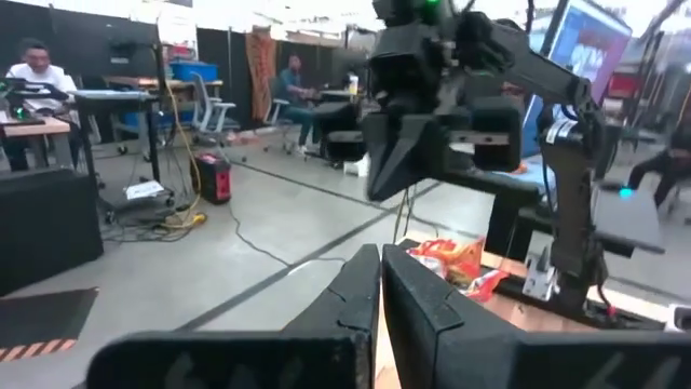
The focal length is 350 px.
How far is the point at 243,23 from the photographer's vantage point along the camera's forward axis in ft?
16.717

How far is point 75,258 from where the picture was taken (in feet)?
7.317

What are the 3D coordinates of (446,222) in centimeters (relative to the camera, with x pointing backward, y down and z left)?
(-331.4, 22.9, -92.8)

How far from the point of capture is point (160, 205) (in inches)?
128.05

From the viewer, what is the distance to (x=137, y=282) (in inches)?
85.26

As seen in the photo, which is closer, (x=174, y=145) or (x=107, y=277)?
(x=107, y=277)

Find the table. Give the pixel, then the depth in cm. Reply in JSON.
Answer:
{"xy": [39, 128], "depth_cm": 211.9}

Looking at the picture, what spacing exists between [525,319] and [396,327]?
712 mm

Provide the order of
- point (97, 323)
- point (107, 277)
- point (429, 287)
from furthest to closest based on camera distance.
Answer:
1. point (107, 277)
2. point (97, 323)
3. point (429, 287)

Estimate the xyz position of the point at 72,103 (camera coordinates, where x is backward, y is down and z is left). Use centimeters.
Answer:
(-252.7, -69.2, 201.5)

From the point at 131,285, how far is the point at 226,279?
557 mm

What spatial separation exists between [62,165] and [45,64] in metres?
0.786

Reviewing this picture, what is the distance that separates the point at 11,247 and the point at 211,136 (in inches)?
126.22

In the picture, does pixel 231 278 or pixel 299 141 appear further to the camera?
pixel 299 141

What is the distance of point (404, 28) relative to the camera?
28.7 centimetres

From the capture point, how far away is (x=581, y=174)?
53.1 centimetres

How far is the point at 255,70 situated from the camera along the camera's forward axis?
17.787ft

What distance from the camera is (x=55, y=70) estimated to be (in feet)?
8.328
